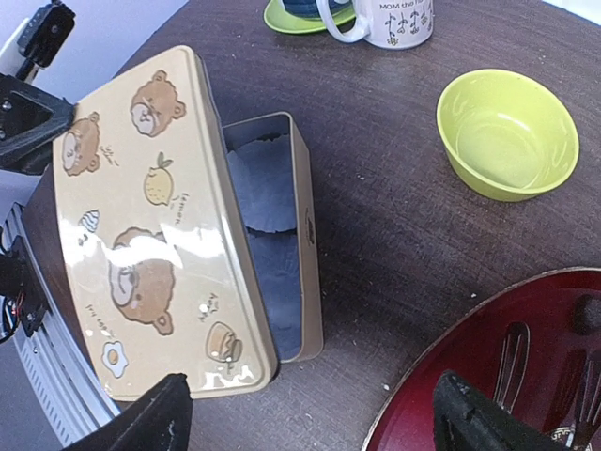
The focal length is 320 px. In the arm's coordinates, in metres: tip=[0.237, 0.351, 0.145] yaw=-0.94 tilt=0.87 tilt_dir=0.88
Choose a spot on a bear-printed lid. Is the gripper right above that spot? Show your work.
Bear-printed lid: pixel (165, 291)
Where the gripper would land: (362, 372)
Offset right in the picture: about -0.080 m
Offset up in the picture: about 0.041 m
Picture right, in the arm's axes = (cos(yaw), sin(yaw)) = (cos(-0.94), sin(-0.94)) = (0.590, -0.808)
Picture up, in the arm's axes = (-sin(yaw), cos(yaw)) = (0.808, 0.590)
Move = offset right * picture right + offset up * picture up = -0.080 * (0.590, -0.808) + 0.041 * (0.808, 0.590) = (-0.014, 0.089) m
Goal = tip + move = (0.237, 0.351) + (-0.014, 0.089) = (0.223, 0.440) m
Length of the move = sqrt((-0.014)^2 + 0.089^2) = 0.090 m
Lined up (within 0.02 m)? 0.090 >= 0.02, so no
